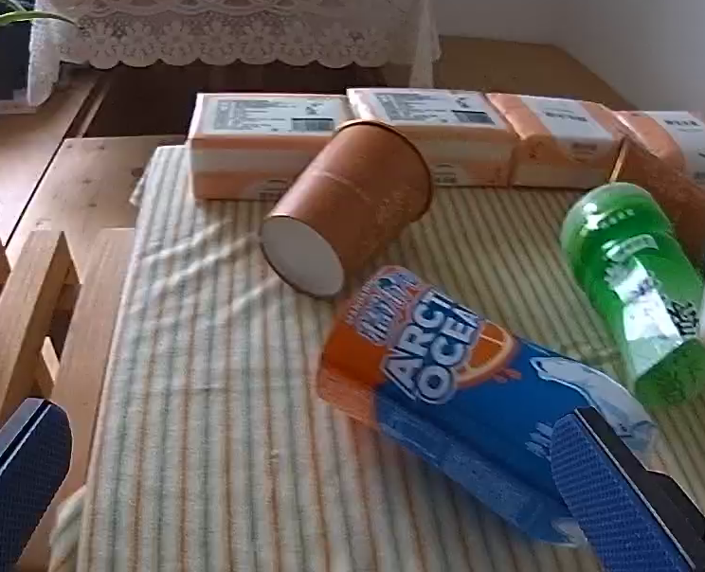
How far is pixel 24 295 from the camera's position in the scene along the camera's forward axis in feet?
1.069

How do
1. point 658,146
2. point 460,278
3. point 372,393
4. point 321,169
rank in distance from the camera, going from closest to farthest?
point 372,393
point 321,169
point 460,278
point 658,146

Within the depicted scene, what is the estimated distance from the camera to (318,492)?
0.229 m

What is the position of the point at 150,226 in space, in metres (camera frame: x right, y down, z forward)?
(-0.127, -0.036, 0.351)

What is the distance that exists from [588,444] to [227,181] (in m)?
0.310

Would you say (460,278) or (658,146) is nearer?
(460,278)

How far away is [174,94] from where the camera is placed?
1.322 metres

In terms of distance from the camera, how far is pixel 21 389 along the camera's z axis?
11.12 inches

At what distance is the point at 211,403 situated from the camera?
257mm

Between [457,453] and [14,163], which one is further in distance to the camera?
[14,163]

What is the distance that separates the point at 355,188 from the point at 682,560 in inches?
9.86

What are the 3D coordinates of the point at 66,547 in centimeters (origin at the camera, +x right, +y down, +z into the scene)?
(-11.0, 10.6, 19.4)

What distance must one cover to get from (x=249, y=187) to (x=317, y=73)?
2.544 feet

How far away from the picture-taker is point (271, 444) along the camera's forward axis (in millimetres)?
244

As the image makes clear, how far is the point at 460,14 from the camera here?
1.687 meters

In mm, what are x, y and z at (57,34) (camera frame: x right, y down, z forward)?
(-546, -460, 908)

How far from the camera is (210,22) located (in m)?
0.949

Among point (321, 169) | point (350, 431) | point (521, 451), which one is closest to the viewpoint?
point (521, 451)

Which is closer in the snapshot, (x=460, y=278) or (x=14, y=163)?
(x=460, y=278)

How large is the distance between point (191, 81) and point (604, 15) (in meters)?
1.207

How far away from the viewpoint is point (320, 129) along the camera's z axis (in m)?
0.372

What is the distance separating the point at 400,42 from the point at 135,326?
90.0cm

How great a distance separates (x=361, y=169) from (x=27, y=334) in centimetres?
21.6
